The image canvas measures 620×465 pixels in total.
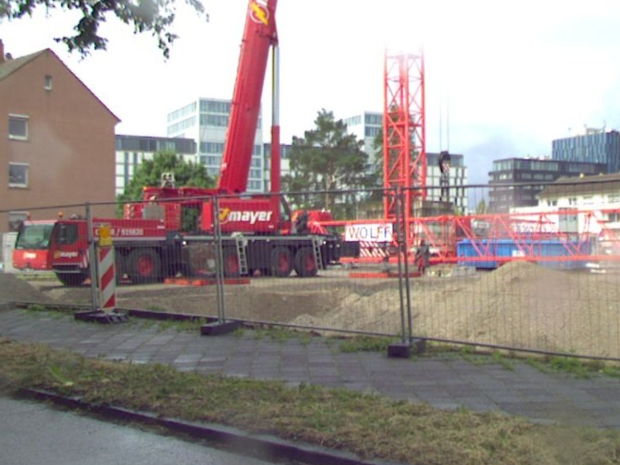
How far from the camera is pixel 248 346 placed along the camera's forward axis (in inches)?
437

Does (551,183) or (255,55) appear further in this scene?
(255,55)

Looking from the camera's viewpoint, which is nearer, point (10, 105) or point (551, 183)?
point (551, 183)

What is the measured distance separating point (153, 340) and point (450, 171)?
30.8 meters

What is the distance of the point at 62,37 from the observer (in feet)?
43.6

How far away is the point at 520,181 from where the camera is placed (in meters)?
8.83

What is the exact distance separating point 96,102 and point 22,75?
5.05 m

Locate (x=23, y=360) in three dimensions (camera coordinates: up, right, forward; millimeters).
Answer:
(-1461, -3361, 10005)

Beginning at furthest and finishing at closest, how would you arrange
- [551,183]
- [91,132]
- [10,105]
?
[91,132] → [10,105] → [551,183]

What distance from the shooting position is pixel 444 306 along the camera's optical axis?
24641 mm

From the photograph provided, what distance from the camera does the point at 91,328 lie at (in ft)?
45.2

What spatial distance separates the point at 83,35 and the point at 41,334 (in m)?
4.55

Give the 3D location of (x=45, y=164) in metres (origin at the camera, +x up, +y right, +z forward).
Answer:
(4.00, -15.70, 50.47)

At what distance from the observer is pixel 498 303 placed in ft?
73.2

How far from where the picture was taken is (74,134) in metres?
51.9

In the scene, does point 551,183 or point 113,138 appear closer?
point 551,183

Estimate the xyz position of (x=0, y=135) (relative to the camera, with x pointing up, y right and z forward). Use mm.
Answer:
(5418, -17636, 48327)

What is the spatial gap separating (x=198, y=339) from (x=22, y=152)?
134 ft

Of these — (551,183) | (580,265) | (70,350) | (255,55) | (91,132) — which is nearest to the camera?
(551,183)

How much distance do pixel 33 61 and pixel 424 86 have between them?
25.0m

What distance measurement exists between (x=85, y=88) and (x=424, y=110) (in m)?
22.0

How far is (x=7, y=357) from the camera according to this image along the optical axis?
402 inches

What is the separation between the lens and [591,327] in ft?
71.2
